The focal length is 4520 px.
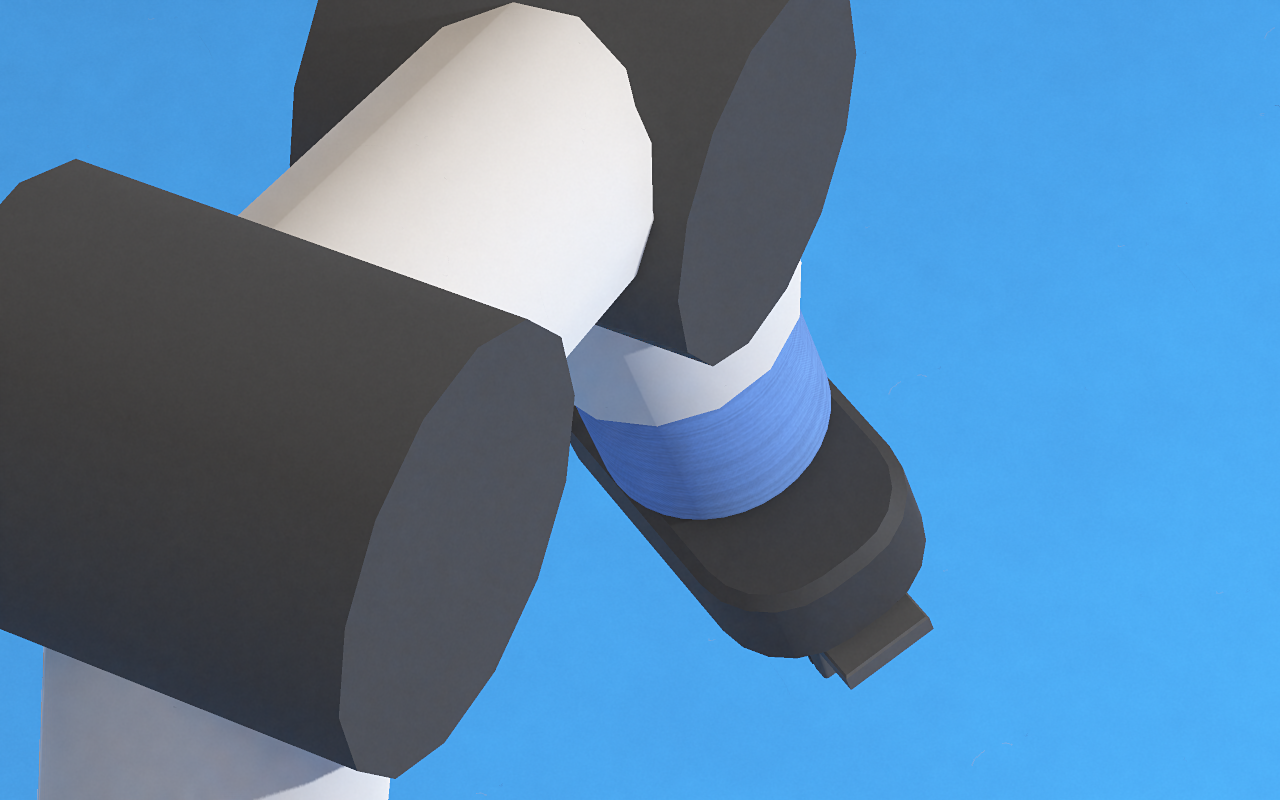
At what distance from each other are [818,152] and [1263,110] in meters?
0.677

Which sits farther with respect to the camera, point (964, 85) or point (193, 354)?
point (964, 85)

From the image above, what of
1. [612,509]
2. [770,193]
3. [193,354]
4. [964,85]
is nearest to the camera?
[193,354]

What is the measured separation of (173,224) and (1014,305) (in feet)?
2.545

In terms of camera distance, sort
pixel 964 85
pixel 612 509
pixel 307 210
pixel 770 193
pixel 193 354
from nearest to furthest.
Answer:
pixel 193 354 → pixel 307 210 → pixel 770 193 → pixel 612 509 → pixel 964 85

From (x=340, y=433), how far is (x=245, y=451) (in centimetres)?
1.5

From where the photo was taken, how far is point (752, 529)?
942mm

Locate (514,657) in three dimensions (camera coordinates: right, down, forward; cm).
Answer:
(-3.7, 7.7, 134.9)

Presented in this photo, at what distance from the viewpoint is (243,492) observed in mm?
673

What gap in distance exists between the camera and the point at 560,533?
54.51 inches

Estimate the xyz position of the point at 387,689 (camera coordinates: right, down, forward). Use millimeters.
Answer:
(-39, 44, 692)

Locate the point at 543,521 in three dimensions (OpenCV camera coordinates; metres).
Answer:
(-0.016, 0.020, 0.731)

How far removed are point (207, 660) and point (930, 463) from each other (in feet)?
2.417

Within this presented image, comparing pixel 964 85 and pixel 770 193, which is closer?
pixel 770 193

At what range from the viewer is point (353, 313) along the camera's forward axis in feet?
2.250

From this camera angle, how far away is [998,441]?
1411mm

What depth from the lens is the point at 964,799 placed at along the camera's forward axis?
1308mm

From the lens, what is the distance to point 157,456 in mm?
678

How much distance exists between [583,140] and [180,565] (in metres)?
0.148

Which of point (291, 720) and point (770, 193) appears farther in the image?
point (770, 193)

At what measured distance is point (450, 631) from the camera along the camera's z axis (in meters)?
0.709

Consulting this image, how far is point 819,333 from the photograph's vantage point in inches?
56.93

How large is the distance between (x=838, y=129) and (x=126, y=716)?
227mm
